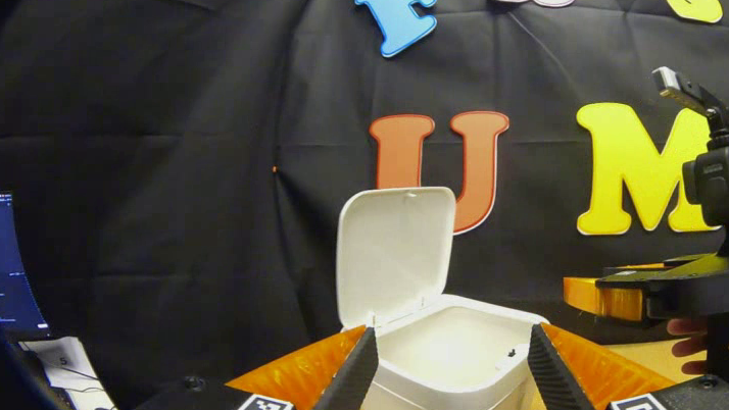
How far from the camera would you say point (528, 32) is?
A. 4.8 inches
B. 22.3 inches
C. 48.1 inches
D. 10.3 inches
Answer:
B.
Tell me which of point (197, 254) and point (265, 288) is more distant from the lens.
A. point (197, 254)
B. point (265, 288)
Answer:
B.
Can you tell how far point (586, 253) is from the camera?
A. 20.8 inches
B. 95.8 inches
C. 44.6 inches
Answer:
A.
